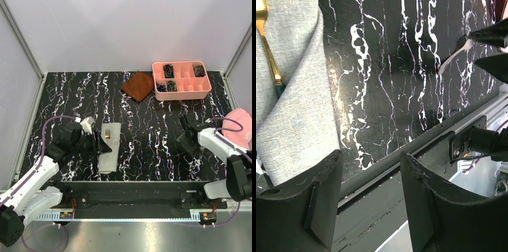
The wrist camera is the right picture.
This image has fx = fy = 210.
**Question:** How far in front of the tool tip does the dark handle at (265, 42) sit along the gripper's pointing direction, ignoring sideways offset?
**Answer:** Around 9.4 centimetres forward.

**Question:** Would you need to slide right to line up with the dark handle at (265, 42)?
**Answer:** No.

